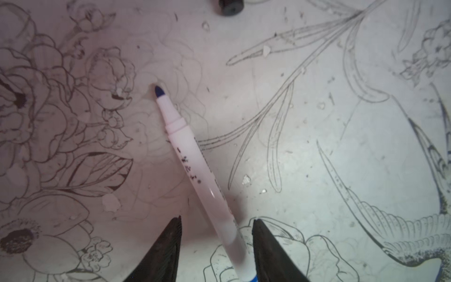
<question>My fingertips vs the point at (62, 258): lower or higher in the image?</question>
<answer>The fingertips are higher in the image.</answer>
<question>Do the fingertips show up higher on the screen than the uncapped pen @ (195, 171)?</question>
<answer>No.</answer>
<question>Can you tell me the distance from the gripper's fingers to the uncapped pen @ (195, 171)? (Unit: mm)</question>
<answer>It measures 35 millimetres.</answer>
